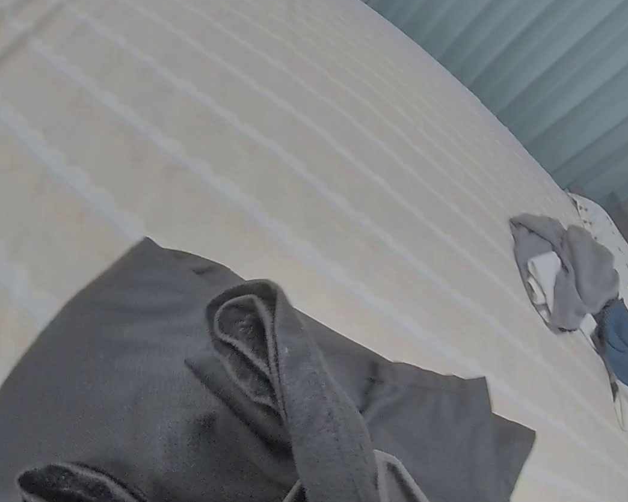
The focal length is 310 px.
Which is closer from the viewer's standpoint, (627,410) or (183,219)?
(183,219)

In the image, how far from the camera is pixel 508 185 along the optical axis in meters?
0.65

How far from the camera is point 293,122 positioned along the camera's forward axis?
0.35 meters

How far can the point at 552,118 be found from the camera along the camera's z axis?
1.17m

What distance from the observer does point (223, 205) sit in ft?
0.81

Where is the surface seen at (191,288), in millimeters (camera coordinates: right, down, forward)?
(-73, 21, 180)

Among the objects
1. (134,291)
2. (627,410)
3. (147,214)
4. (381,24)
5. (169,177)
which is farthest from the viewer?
(381,24)

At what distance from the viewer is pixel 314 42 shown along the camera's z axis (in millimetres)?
521

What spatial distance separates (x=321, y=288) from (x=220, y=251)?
0.08m

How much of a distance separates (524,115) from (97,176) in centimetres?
162.9

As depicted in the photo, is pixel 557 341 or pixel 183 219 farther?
pixel 557 341

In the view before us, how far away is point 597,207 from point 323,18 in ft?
3.99

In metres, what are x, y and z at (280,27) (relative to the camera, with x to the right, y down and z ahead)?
(-0.065, -0.389, 0.493)

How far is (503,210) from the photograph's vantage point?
0.54 metres

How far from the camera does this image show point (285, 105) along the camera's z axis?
0.36m

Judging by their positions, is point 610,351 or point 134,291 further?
point 610,351

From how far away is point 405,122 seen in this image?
506 millimetres

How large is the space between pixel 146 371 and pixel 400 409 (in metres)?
0.17

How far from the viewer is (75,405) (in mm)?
121

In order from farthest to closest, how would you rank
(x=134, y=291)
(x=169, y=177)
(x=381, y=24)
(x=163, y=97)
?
(x=381, y=24) > (x=163, y=97) > (x=169, y=177) > (x=134, y=291)

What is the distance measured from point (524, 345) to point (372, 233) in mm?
262

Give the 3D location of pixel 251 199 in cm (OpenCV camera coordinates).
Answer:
(-5.2, -4.3, 26.1)

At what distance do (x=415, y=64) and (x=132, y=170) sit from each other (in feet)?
2.83
